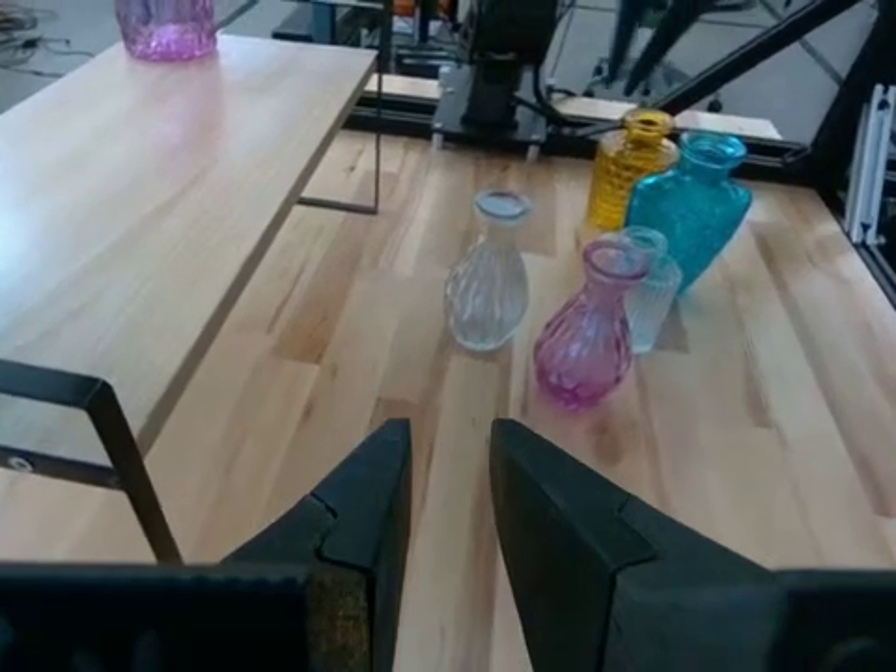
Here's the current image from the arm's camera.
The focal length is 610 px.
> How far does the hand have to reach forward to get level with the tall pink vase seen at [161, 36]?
37.9 centimeters.
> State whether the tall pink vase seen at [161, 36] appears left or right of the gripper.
Left.
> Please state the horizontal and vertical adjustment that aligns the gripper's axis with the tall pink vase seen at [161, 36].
Left 18.4 centimeters / up 11.4 centimeters.
